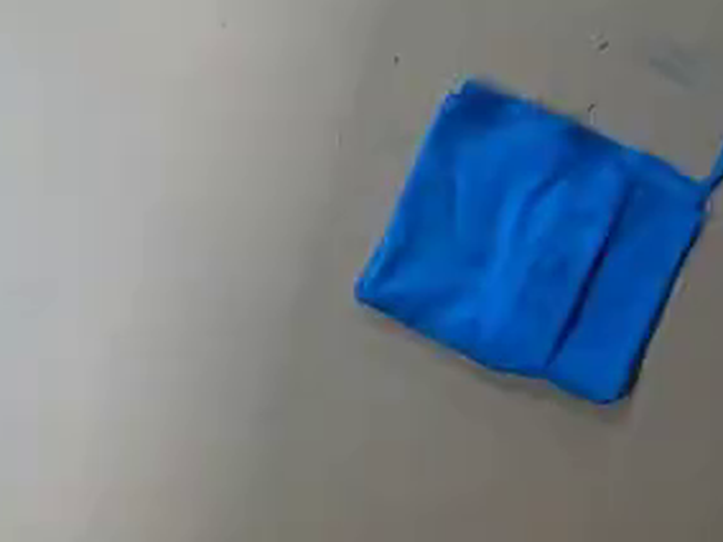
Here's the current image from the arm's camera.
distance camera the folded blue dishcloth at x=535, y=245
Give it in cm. ~58 centimeters.
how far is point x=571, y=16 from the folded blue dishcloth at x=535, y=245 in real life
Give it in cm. ~14 centimeters.
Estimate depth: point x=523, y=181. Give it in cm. ~58 centimeters.
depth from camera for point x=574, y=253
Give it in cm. ~58 centimeters.
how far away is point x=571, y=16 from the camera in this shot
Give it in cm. ~58 centimeters.
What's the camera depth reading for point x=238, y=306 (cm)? ~60 centimeters.
